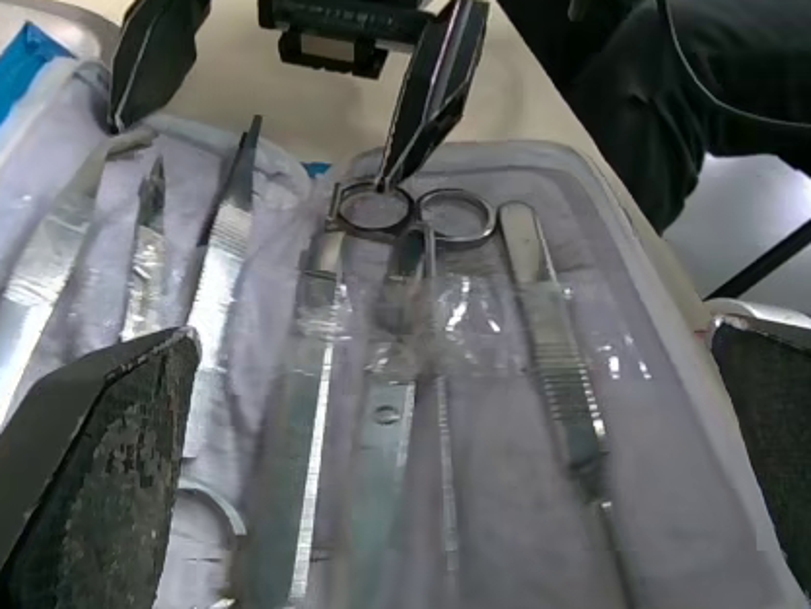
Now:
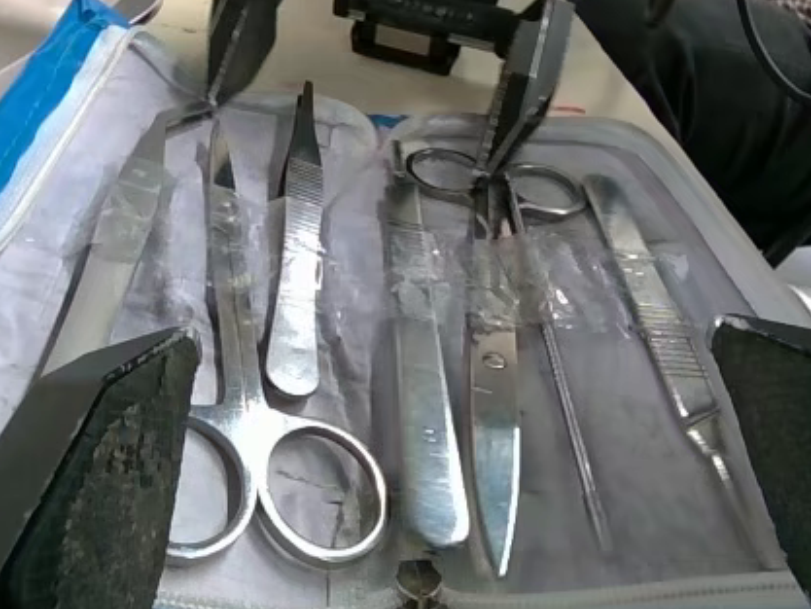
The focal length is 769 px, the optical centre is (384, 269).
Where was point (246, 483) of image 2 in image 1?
hidden
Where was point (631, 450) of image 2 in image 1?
[504, 501]
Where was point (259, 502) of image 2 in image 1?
hidden
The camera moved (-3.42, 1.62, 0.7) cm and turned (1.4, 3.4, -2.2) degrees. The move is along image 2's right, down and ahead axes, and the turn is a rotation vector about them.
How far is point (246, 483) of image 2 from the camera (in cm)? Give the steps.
Match in image 1: hidden, so can't triangulate
Depth ≈ 12.6 cm
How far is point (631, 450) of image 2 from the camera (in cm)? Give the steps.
Match in image 1: (504, 501)
Lens distortion: small
Without the rotation = (504, 501) rotated by (-1.4, -3.4, 2.2) degrees = (449, 523)
Shift in x = 449 - 631 = -182 px
Pixels from centre = 449 - 384 = 65 px
Depth = (focal length * move right - pixels from centre * move ahead) / shift = (769 * (-3.42) - 65 * 0.7) / (-182) = (-2629.98 - 45.5) / (-182) = -2675.48 / (-182) = 14.7 cm
